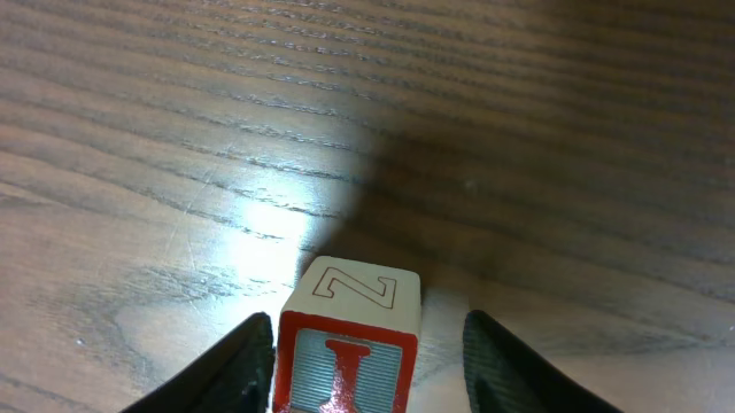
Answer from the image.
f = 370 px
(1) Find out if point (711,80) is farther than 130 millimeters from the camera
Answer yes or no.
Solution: no
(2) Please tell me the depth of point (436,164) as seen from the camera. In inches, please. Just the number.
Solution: 3.8
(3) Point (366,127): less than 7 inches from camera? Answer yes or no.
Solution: yes
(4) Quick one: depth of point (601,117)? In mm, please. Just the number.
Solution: 89
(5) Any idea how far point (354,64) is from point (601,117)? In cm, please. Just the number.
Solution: 6.2
